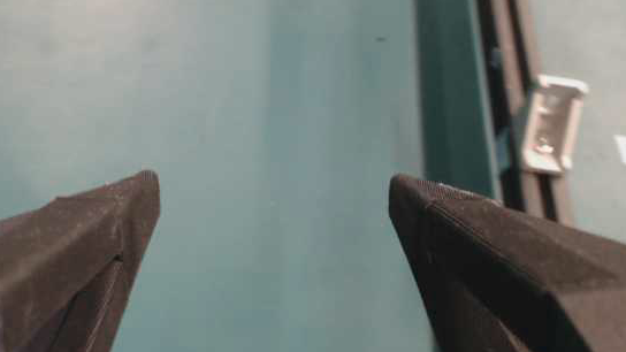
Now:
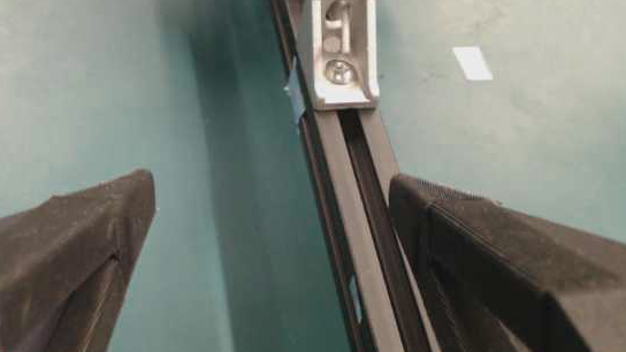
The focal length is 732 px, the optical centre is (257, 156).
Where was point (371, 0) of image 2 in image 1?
[577, 101]
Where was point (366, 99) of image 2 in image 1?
[558, 169]
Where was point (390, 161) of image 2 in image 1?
[570, 219]
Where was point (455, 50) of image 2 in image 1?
[617, 137]
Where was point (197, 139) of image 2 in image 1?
[416, 168]
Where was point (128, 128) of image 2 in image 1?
[368, 149]
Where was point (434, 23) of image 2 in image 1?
[603, 113]
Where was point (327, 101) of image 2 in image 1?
[531, 165]
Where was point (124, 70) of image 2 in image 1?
[367, 105]
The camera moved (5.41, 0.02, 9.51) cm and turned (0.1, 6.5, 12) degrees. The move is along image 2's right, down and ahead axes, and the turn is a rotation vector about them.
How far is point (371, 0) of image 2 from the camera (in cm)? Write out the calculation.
In image 1: (577, 101)
Lens distortion: small
Corrected for the turn = (577, 101) rotated by (-0.1, -6.5, -12) degrees = (466, 50)
Parallax in x = 466 − 371 = 95 px
Pixels from centre = 466 − 257 = 209 px
Depth = (focal length × move right − pixels from centre × move ahead) / parallax = (732 × 5.41 − 209 × 9.51) / 95 = (3960.12 − 1987.59) / 95 = 1972.53 / 95 = 20.8 cm
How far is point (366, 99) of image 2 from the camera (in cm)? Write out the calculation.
In image 1: (558, 169)
Lens distortion: small
Corrected for the turn = (558, 169) rotated by (-0.1, -6.5, -12) degrees = (462, 118)
Parallax in x = 462 − 366 = 96 px
Pixels from centre = 462 − 257 = 205 px
Depth = (focal length × move right − pixels from centre × move ahead) / parallax = (732 × 5.41 − 205 × 9.51) / 96 = (3960.12 − 1949.55) / 96 = 2010.57 / 96 = 20.9 cm
